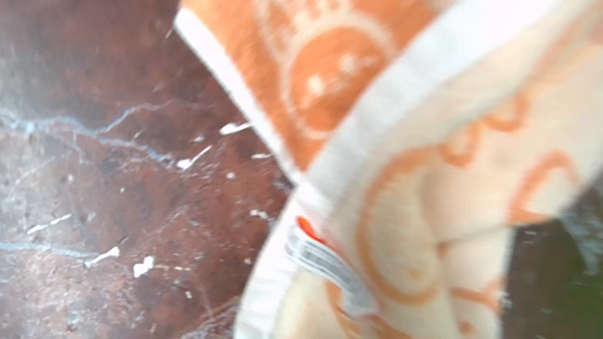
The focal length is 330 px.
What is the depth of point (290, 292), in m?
0.12
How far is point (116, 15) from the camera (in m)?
0.12
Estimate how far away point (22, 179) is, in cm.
11.7
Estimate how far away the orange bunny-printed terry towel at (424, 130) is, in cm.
12.5
